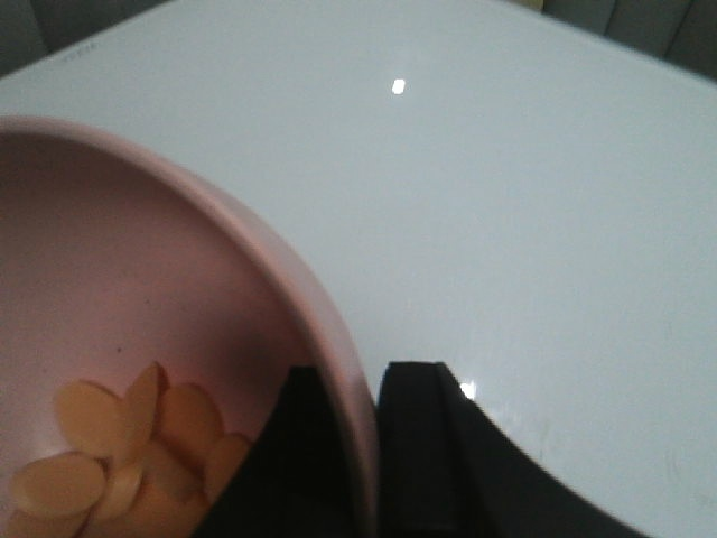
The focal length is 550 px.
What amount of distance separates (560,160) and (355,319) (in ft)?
0.810

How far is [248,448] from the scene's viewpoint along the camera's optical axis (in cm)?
14.6

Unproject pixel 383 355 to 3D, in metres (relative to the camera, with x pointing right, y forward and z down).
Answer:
(0.019, 0.362, 0.065)

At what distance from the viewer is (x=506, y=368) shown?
1.168 feet

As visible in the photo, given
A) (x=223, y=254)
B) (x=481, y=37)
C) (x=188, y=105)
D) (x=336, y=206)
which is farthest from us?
(x=481, y=37)

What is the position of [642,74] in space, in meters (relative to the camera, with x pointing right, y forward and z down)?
(0.295, 0.573, -0.187)

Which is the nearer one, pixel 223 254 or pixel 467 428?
pixel 467 428

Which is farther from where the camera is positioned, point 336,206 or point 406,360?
point 336,206

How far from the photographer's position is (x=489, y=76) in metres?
0.572

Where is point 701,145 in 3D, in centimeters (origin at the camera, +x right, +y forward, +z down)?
(31.2, 50.2, -10.0)

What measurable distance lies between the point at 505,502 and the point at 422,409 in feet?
0.086

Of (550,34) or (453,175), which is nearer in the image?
(453,175)

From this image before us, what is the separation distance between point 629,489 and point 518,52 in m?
0.457

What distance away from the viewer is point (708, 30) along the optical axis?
0.927 m

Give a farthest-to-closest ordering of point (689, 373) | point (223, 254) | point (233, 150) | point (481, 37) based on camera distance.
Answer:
1. point (481, 37)
2. point (233, 150)
3. point (689, 373)
4. point (223, 254)

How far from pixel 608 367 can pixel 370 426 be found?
314 millimetres

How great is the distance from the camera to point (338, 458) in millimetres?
82

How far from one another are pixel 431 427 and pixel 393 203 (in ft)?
1.216

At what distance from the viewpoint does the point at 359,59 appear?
0.591 m

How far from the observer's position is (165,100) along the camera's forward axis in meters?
0.542

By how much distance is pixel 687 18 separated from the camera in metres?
0.952

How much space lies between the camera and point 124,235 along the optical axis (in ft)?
0.446

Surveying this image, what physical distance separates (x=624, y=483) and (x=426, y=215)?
0.228m
